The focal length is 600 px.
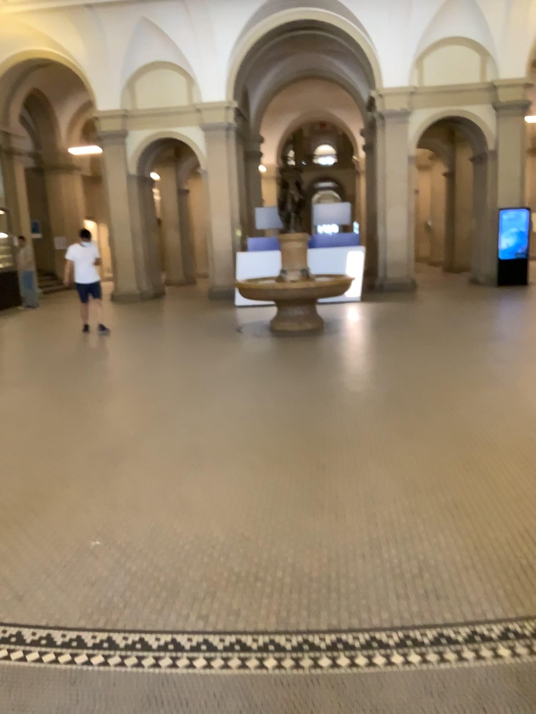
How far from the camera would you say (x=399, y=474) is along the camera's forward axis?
3643mm

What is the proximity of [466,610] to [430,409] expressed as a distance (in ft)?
8.73

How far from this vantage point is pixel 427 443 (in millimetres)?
4137

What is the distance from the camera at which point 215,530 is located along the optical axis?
10.0 feet

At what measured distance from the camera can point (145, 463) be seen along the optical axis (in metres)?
4.02

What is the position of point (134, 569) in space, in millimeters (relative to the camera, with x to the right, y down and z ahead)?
(-610, 967, 2719)

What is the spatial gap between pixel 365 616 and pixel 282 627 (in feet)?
1.07

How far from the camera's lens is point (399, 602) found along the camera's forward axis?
238 cm

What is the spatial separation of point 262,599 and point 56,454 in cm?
236

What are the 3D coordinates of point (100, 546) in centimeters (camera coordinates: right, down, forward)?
(-82, 94, 294)

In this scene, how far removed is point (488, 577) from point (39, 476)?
9.02ft

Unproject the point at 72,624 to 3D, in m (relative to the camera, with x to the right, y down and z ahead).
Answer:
(-0.77, 1.06, 2.35)

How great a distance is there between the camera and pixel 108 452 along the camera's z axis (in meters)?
4.26

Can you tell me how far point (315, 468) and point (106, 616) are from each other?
1.72 meters

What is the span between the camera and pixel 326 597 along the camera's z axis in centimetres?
244

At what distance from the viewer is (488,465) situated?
12.1 feet

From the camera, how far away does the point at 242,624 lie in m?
2.28
